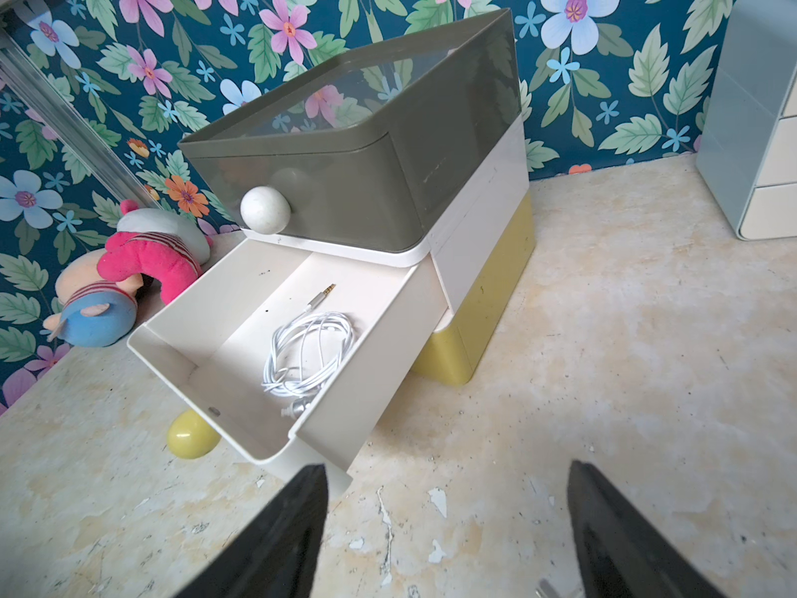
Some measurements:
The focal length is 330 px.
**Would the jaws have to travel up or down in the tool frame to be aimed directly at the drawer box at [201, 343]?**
down

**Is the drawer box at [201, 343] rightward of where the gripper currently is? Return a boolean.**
false

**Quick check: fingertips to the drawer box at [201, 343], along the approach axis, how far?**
17.5 centimetres

